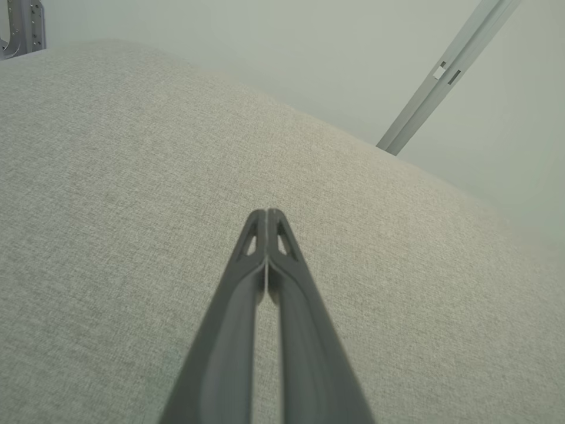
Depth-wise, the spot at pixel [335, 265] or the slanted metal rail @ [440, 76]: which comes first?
the spot at pixel [335, 265]

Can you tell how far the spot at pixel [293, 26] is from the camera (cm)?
59.4 cm

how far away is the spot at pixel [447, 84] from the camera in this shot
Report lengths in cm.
65.0 cm

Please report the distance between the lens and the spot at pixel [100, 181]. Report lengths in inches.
7.3 in

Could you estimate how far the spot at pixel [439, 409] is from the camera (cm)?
18.7 cm

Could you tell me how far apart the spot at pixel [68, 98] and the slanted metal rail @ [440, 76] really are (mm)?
704 mm

